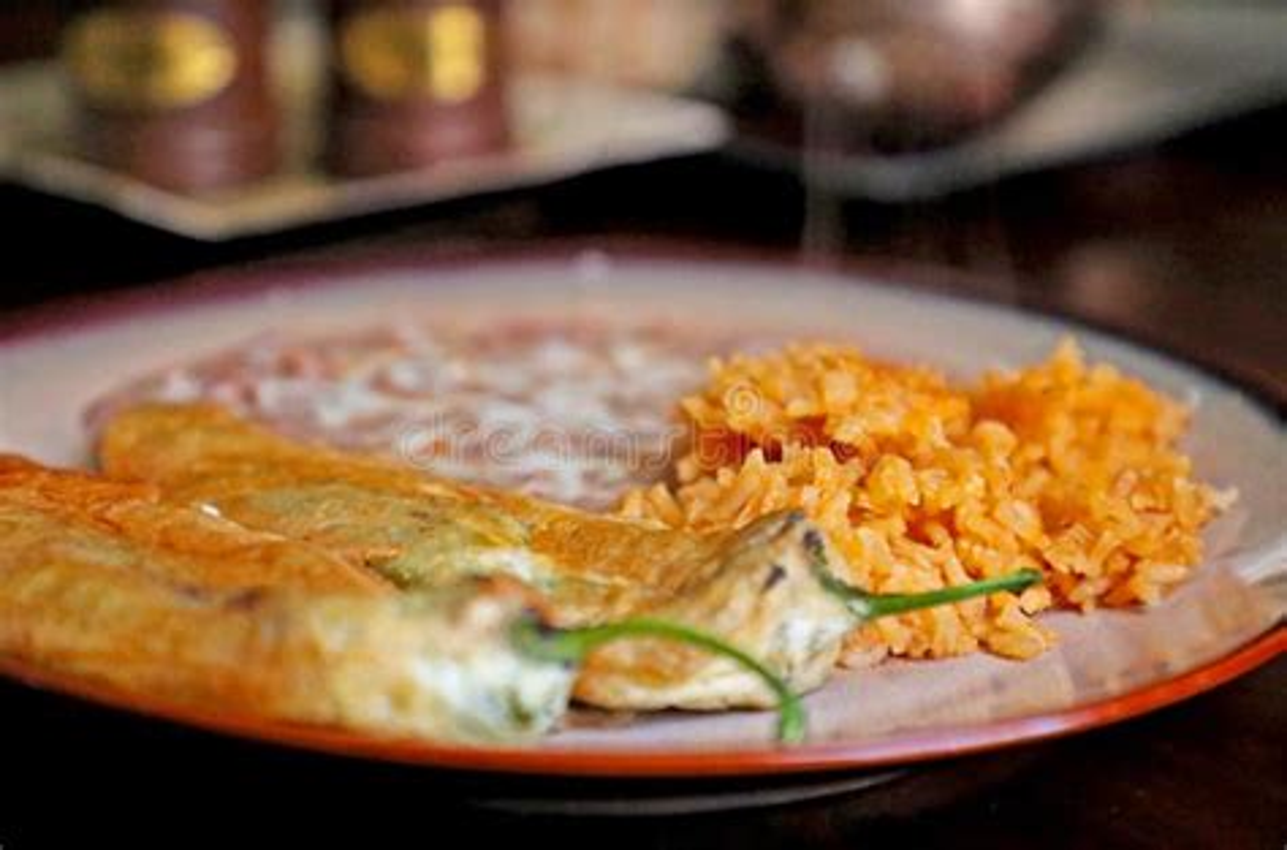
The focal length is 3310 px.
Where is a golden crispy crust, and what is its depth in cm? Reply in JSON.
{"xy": [525, 536], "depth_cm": 55.8}
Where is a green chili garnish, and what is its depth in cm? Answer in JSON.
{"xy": [661, 631], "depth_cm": 49.7}
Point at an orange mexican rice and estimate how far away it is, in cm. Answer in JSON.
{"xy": [948, 484], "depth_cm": 56.5}
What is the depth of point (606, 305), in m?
0.746
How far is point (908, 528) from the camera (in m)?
0.565
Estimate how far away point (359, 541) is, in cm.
55.5
